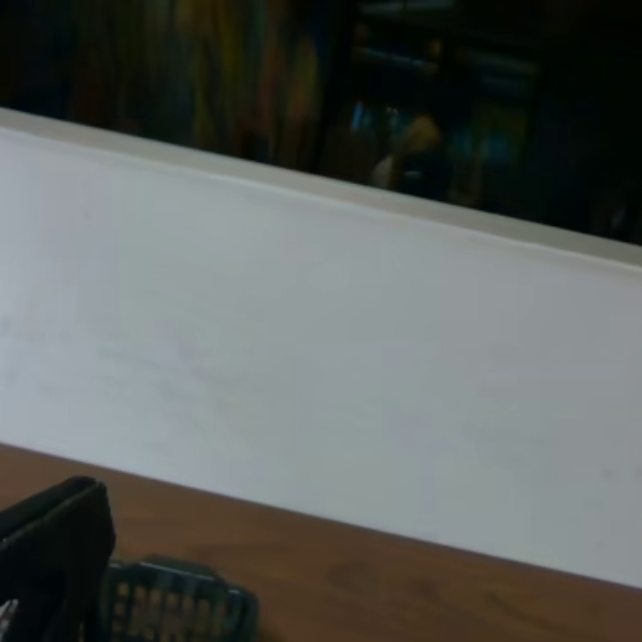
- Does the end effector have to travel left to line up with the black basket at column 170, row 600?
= Yes
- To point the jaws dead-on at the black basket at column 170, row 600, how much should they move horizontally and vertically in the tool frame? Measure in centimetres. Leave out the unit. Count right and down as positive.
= -15.0, 28.5
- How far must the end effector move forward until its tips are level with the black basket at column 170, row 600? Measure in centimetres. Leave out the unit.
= 21.9
